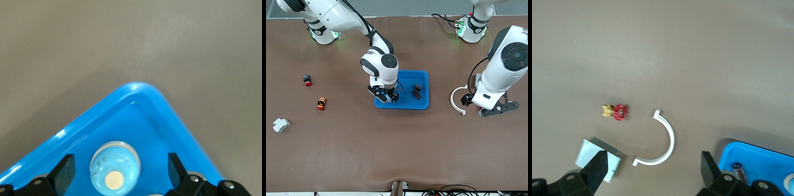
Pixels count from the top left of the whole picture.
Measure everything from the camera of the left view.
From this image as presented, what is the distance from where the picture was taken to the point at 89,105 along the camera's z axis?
0.717ft

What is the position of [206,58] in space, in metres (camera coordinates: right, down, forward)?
(0.108, -0.059, 0.228)

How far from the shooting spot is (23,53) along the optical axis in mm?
216

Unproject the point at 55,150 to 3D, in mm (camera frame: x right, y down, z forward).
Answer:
(-91, 61, 185)

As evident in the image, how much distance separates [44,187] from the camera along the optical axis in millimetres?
97

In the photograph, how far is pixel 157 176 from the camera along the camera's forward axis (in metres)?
0.22

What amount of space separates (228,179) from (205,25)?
225mm

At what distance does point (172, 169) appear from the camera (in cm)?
13.2

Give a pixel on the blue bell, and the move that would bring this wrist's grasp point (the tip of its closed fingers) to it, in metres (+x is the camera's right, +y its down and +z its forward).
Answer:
(115, 167), offset (-0.008, 0.020, 0.018)

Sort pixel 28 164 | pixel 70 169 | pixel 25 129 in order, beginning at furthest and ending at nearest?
pixel 25 129 > pixel 28 164 > pixel 70 169

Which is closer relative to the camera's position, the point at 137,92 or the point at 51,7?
the point at 137,92

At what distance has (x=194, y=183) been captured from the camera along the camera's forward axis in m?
0.10

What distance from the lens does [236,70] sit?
22.9cm

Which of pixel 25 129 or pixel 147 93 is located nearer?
pixel 147 93

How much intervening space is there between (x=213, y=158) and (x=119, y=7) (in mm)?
256

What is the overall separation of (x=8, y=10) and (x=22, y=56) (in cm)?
6.6

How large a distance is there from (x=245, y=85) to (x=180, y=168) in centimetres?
18.5

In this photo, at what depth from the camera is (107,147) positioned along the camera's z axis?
19.4 cm
